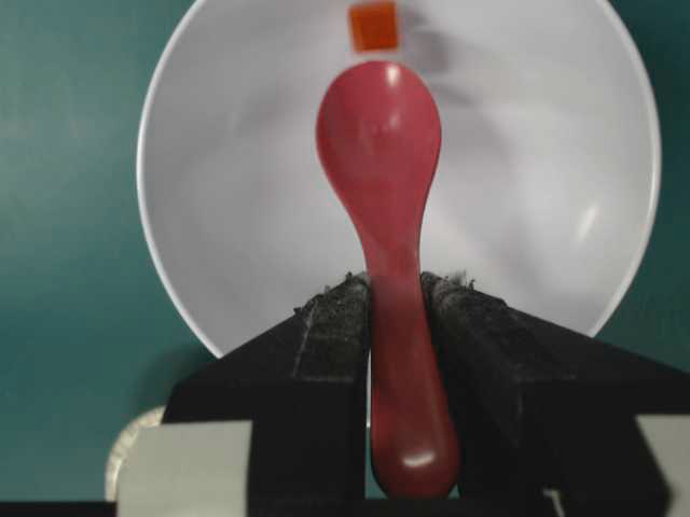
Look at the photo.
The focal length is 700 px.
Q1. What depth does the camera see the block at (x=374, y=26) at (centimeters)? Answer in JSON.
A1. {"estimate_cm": 24.4}

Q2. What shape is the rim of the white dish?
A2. The rim of the white dish is round.

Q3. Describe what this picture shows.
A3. A black gripper holds a pinkish-red spoon over a white bowl with a small orange block in it, on a teal surface.

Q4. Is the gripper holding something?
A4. Yes, it is.

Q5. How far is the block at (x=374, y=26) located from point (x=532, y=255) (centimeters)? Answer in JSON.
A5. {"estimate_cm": 9.7}

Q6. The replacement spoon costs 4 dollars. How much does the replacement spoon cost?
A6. 4 dollars

